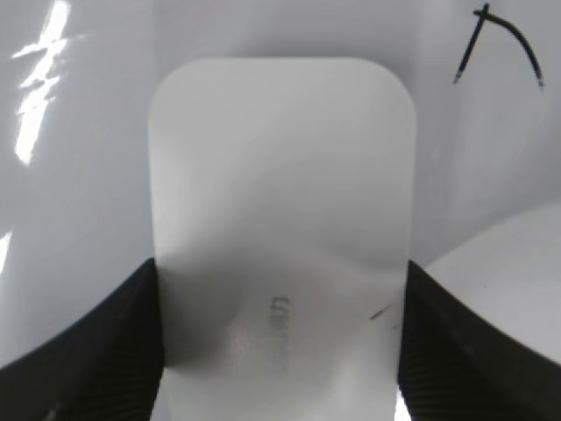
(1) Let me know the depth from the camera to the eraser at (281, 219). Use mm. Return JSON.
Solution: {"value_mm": 101}
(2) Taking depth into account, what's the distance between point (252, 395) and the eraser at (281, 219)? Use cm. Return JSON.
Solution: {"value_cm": 4.6}
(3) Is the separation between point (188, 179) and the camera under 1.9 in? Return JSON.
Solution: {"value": false}
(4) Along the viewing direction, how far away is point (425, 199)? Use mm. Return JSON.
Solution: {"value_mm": 124}
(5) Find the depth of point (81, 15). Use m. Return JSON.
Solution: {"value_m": 0.118}
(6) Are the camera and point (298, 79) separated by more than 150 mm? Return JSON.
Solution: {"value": false}
